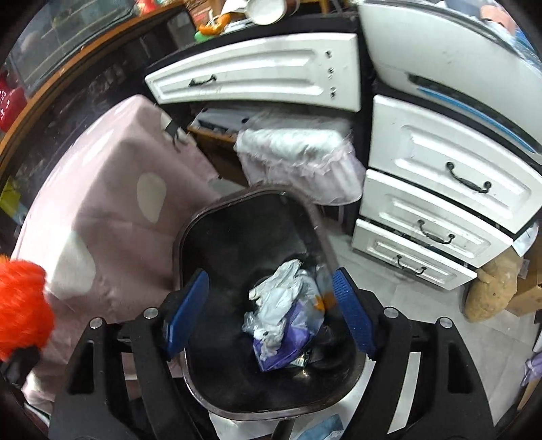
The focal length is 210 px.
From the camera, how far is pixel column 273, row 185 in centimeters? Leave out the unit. 29.9
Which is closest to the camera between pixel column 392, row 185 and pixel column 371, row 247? pixel column 392, row 185
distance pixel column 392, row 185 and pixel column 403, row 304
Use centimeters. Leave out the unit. 46.7
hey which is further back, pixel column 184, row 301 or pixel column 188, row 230 pixel column 188, row 230
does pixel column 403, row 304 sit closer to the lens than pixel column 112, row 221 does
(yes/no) no
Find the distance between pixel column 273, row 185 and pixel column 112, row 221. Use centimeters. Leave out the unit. 21.7
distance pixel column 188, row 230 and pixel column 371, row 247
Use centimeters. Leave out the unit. 54.3
